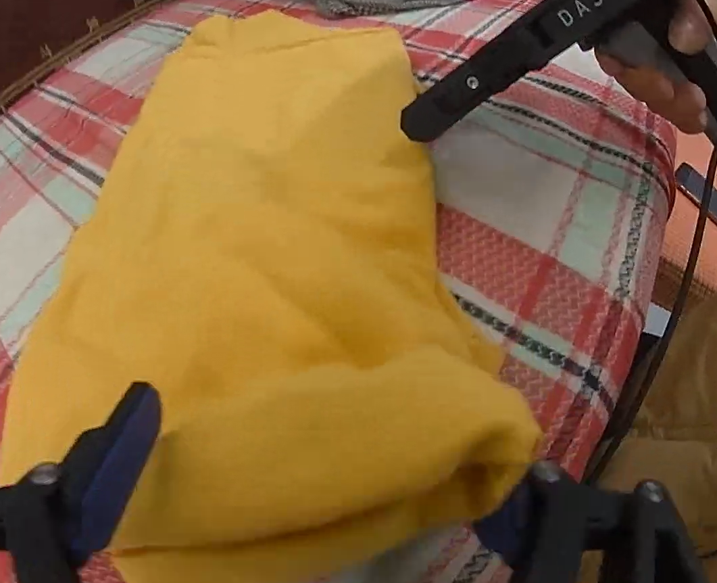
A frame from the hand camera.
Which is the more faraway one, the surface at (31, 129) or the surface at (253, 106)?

the surface at (31, 129)

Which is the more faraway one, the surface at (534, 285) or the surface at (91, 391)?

the surface at (534, 285)

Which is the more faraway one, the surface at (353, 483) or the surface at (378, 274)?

the surface at (378, 274)

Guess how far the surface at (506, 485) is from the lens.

7.9 cm

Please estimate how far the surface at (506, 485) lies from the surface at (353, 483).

3.6 cm

